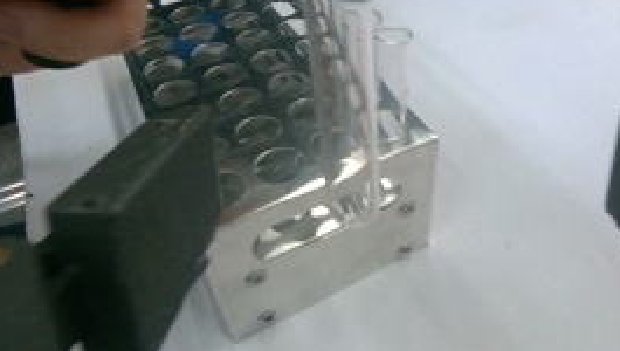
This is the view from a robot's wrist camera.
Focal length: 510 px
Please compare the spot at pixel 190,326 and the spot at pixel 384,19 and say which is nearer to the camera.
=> the spot at pixel 190,326
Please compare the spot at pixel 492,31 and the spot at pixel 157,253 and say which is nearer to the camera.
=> the spot at pixel 157,253
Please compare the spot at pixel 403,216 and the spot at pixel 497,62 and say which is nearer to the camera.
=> the spot at pixel 403,216
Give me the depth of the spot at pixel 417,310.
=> approx. 0.229 m
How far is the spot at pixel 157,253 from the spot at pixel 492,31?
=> approx. 0.367 m
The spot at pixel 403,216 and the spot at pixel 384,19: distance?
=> approx. 0.236 m
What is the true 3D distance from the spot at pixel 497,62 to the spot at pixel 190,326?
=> approx. 0.265 m
